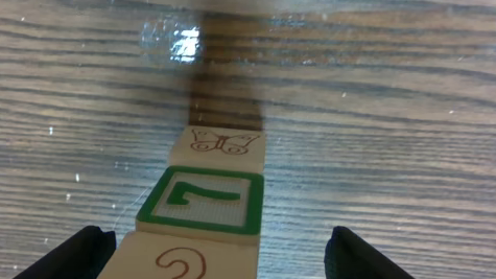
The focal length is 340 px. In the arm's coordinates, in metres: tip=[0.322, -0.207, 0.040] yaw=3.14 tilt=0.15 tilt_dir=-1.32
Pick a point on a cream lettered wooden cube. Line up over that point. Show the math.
Cream lettered wooden cube: at (175, 275)
Where the gripper would land: (210, 172)
Offset right in the picture ≈ -0.005 m
Offset up in the picture ≈ 0.010 m, after correcting for the viewing angle (in raw pixels, the point is below the landing spot)
Picture right, in the arm's axes = (cos(yaw), sin(yaw)) = (cos(3.14), sin(3.14)) = (-1.000, 0.002)
Picture up, in the arm's axes = (-sin(yaw), cos(yaw)) = (-0.002, -1.000)
Move = offset right * picture right + offset up * picture up = -0.005 * (-1.000, 0.002) + 0.010 * (-0.002, -1.000) = (0.005, -0.010) m
Goal = tip + move = (0.322, -0.207) + (0.005, -0.010) = (0.327, -0.217) m
Length of the move = sqrt(0.005^2 + (-0.010)^2) = 0.011 m
Lined up already (within 0.02 m)? 0.011 < 0.02, so yes
